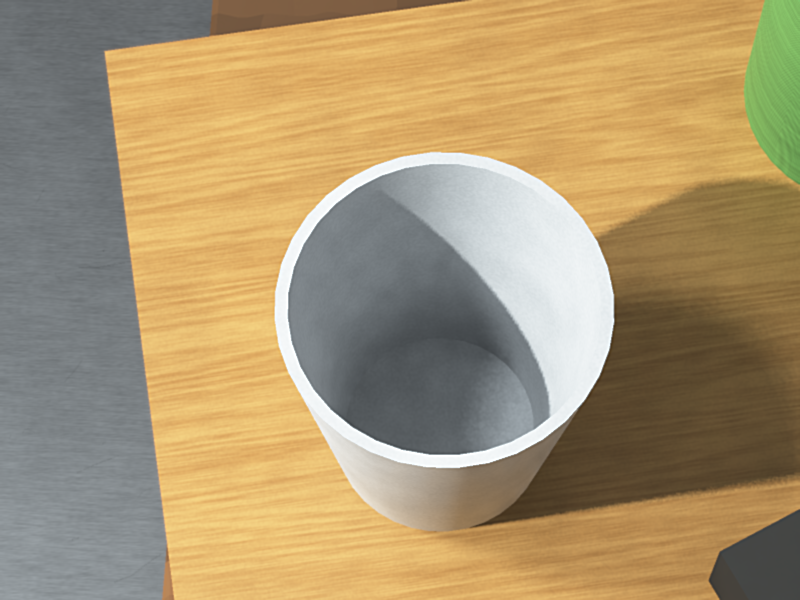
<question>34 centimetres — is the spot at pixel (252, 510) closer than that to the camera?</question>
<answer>no</answer>
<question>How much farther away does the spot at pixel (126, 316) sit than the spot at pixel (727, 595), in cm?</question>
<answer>87.0</answer>
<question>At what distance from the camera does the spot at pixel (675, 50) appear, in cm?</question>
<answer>75.7</answer>
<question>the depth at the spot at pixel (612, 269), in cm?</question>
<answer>73.2</answer>
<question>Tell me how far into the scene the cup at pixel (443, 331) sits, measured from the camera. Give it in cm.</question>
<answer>71.6</answer>
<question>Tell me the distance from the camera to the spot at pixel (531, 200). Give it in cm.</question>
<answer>64.5</answer>
